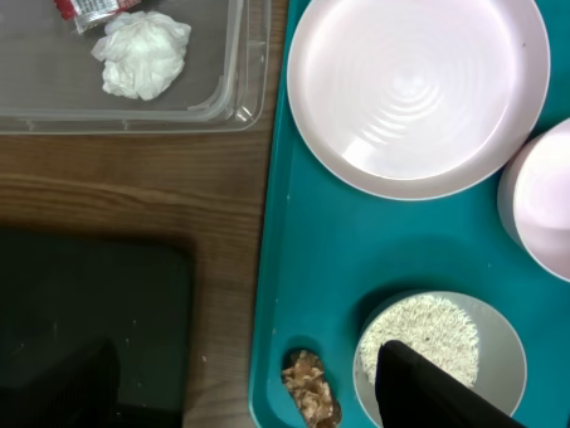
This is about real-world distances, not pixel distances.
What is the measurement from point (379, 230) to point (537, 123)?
145 millimetres

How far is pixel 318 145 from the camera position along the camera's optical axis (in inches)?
12.77

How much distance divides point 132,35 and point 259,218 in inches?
6.72

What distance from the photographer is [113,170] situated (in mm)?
340

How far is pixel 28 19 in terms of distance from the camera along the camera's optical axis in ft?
1.07

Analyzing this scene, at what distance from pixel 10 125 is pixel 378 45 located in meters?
0.32

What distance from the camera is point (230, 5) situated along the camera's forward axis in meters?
0.32

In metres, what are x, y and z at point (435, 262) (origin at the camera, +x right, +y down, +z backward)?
(0.121, 0.039, -0.342)

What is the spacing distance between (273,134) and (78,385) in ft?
0.93

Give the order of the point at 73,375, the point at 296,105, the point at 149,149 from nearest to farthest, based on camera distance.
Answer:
the point at 73,375
the point at 296,105
the point at 149,149

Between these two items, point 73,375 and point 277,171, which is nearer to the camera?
point 73,375

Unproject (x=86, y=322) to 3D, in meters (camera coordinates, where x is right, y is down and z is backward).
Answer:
(-0.178, 0.098, -0.352)

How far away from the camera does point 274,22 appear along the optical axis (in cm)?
32.4

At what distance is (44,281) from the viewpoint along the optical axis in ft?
1.14

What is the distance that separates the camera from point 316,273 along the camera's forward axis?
1.132ft

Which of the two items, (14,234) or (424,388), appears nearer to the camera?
(424,388)

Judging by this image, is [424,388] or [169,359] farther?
[169,359]

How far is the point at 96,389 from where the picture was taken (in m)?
0.08

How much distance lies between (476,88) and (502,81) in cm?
2.0

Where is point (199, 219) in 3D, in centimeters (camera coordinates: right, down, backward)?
(-7.3, 0.5, -34.4)

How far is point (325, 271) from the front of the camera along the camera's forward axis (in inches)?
13.56

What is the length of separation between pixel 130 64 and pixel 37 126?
11.3 cm

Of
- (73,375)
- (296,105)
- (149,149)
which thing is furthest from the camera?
(149,149)
